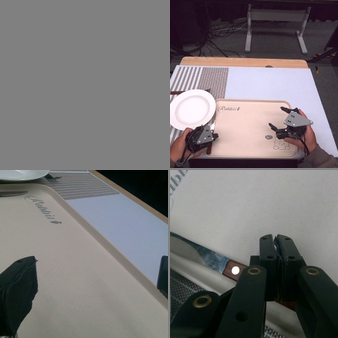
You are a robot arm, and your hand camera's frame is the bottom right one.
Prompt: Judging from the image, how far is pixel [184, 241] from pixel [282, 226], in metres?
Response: 0.086 metres

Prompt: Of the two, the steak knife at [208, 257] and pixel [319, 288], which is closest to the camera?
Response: pixel [319, 288]

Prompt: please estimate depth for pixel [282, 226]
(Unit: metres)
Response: 0.117 metres

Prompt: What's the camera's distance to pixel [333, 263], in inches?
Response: 3.9 inches

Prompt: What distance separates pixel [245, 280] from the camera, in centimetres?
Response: 6.9 centimetres

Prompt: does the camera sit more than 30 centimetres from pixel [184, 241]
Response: no

